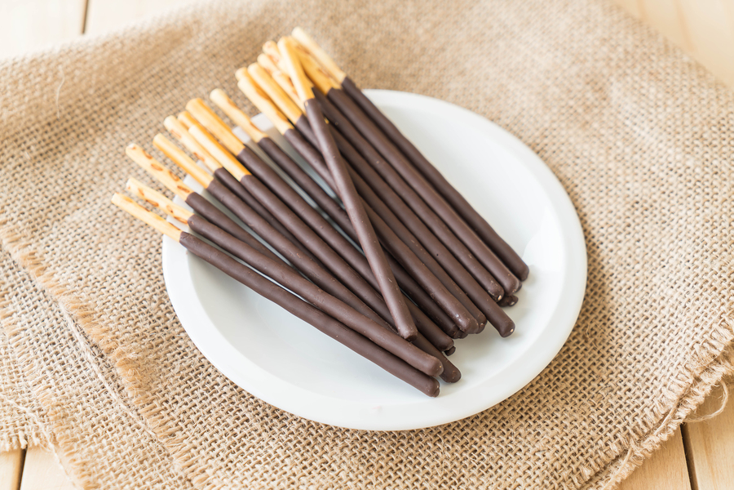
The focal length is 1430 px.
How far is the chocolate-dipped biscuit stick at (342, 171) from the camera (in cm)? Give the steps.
Opposite edges: (281, 36), (412, 339)
Physical size: about 12.2 cm
Size in pixels = sqrt((412 - 281)^2 + (339 - 36)^2) = 330 px
Depth = focal length * physical size / size in pixels = 1430 * 12.2 / 330 = 52.9 cm
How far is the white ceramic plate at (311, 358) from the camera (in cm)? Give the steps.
Opposite edges: (238, 387), (545, 163)
Physical size: about 14.0 cm
Size in pixels = sqrt((545 - 238)^2 + (387 - 163)^2) = 380 px
Depth = focal length * physical size / size in pixels = 1430 * 14.0 / 380 = 52.7 cm
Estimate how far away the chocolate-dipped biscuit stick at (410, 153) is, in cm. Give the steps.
Opposite edges: (291, 35), (523, 280)
Physical size: about 12.9 cm
Size in pixels = sqrt((523 - 291)^2 + (280 - 35)^2) = 337 px
Depth = focal length * physical size / size in pixels = 1430 * 12.9 / 337 = 54.7 cm
